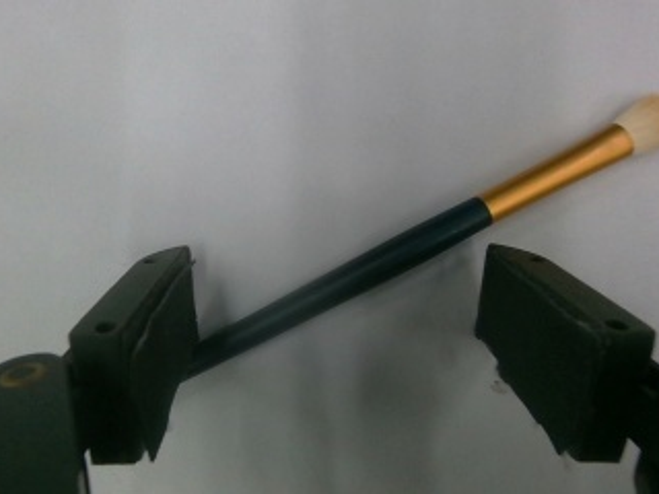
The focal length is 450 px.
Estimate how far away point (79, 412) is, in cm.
6.2
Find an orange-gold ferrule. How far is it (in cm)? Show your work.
Location: (608, 147)
Opposite edges: (489, 206), (629, 136)
Apparent size = √((629 − 489)² + (206 − 136)²) = 157 px
Real size ≈ 3.5 cm
Depth = focal length × real size / apparent size = 450 × 3.5 / 157 = 10.0 cm
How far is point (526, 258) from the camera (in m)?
0.08
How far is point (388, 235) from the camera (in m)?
0.11
